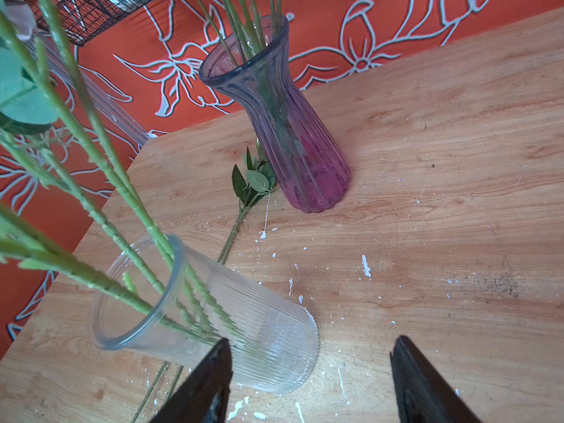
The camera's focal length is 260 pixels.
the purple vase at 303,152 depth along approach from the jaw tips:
0.246 m
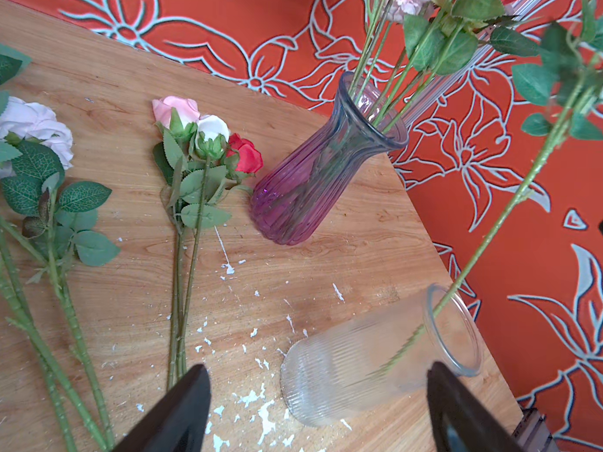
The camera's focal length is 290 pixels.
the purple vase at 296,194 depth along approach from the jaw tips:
0.275 m
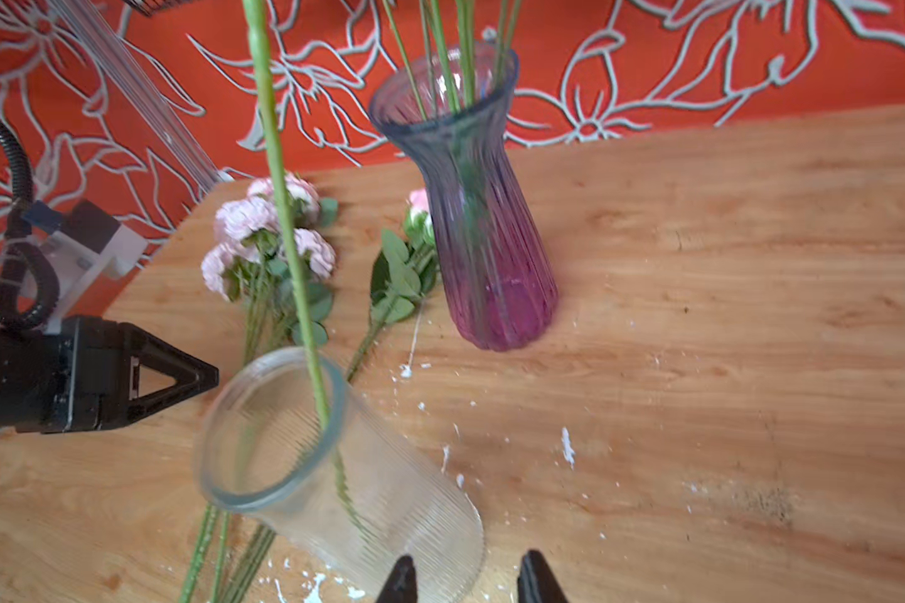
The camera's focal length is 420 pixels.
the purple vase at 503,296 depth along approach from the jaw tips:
0.266 m
